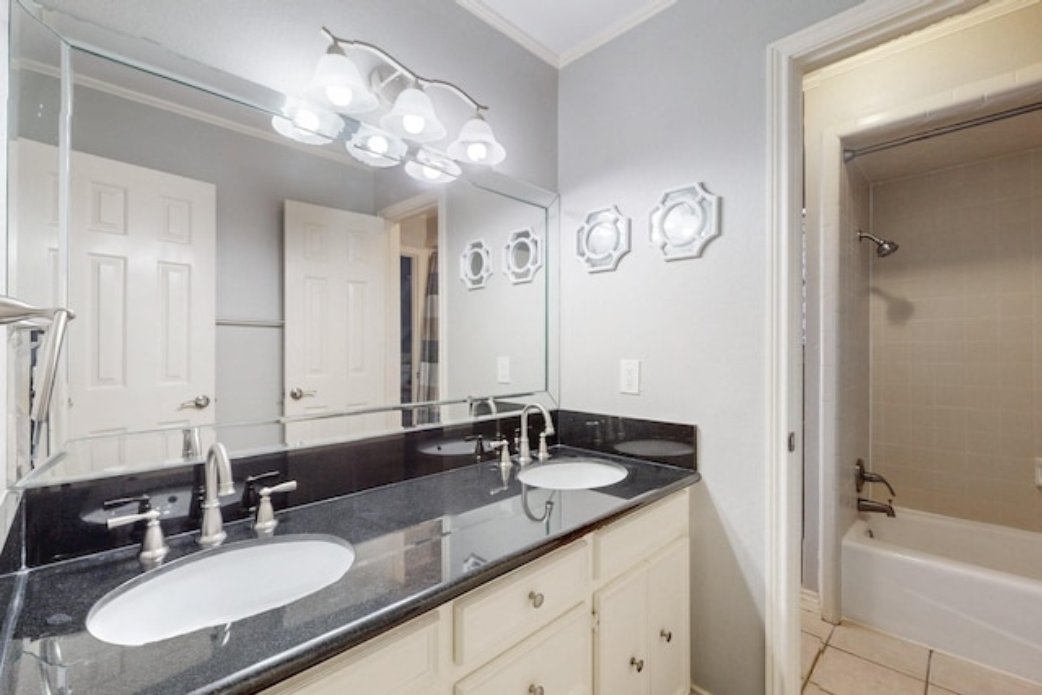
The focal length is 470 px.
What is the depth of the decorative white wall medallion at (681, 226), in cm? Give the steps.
Endpoints: (685, 185), (685, 259)
Actual span ≈ 24.9 cm
Span in the image = 259 - 185 = 74 px
Depth = focal length · actual span / span in the image = 470 · 24.9 / 74 = 158.1 cm
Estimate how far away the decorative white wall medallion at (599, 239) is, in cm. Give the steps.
Endpoints: (603, 208), (603, 272)
Actual span ≈ 24.5 cm
Span in the image = 272 - 208 = 64 px
Depth = focal length · actual span / span in the image = 470 · 24.5 / 64 = 179.9 cm
